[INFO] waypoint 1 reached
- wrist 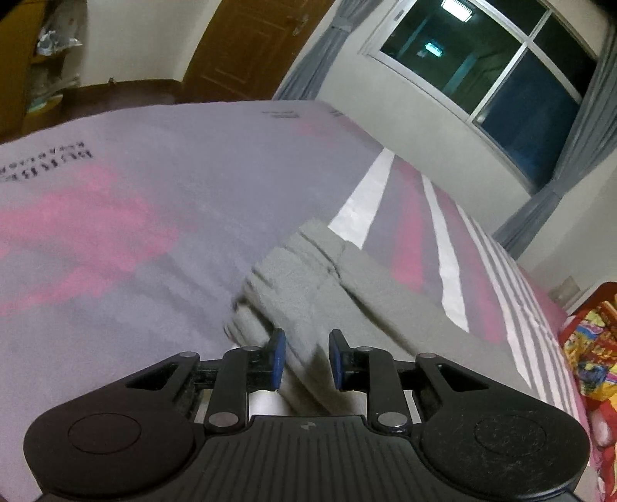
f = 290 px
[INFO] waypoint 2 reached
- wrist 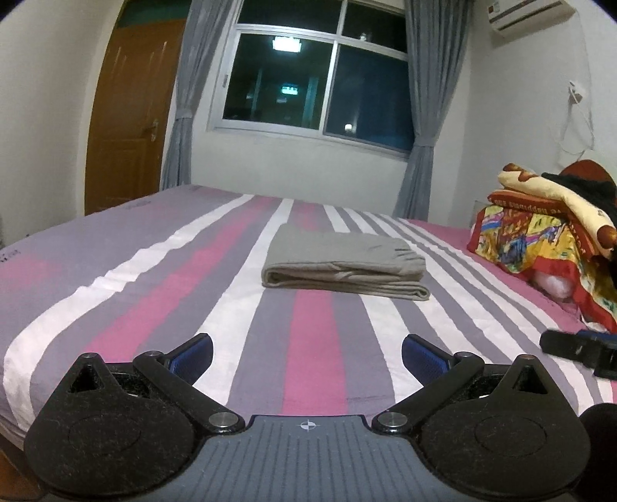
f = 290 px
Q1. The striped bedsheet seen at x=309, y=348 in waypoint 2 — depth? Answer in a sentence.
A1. The estimated depth of the striped bedsheet seen at x=309, y=348 in waypoint 2 from the camera is 28.4 cm.

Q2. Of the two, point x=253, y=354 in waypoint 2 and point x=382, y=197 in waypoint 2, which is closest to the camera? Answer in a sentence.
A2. Point x=253, y=354 in waypoint 2 and point x=382, y=197 in waypoint 2 differ in depth, and the closer of them is point x=253, y=354 in waypoint 2.

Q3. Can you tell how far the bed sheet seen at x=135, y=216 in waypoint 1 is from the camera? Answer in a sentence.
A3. Looking through the camera, the bed sheet seen at x=135, y=216 in waypoint 1 is about 19.2 cm away.

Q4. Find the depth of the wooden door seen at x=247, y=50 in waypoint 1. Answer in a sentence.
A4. The distance between the lens and the wooden door seen at x=247, y=50 in waypoint 1 is 143.5 cm.

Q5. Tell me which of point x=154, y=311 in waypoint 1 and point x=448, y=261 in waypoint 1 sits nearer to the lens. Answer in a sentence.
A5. In the depth comparison of point x=154, y=311 in waypoint 1 and point x=448, y=261 in waypoint 1, the closer one is point x=154, y=311 in waypoint 1.

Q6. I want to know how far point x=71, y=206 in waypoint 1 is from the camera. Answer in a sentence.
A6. Point x=71, y=206 in waypoint 1 has a depth from the camera of 15.9 cm.

